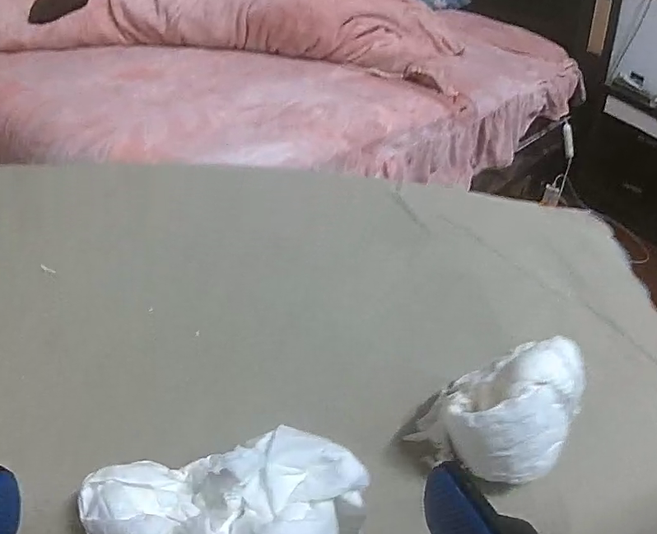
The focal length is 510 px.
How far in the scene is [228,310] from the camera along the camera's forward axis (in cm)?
22.8

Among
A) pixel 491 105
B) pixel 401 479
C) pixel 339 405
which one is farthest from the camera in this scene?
pixel 491 105

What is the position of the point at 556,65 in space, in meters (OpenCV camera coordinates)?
(0.838, -0.716, 1.566)

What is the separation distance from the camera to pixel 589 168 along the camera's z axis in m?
1.686

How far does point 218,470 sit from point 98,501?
3.7cm

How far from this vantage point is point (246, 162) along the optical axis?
514 mm

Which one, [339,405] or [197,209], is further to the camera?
[197,209]

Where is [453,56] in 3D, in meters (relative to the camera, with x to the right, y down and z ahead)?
(0.335, -0.532, 1.184)

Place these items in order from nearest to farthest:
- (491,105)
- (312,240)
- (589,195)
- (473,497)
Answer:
(473,497), (312,240), (491,105), (589,195)

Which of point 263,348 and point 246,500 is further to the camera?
point 263,348

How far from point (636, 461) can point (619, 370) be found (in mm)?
60

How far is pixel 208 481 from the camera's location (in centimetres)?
11.7

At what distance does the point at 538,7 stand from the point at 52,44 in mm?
1823

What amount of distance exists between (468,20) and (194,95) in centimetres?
159.0

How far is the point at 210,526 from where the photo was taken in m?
0.105

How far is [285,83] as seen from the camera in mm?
760

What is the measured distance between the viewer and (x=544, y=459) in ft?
0.513

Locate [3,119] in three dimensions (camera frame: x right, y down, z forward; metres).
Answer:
(-0.461, -0.234, 0.609)

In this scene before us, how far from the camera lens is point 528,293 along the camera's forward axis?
0.913ft

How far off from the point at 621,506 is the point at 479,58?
1.358 m

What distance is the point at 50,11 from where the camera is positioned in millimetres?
947

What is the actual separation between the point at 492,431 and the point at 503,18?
7.202ft

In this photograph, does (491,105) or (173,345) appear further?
(491,105)
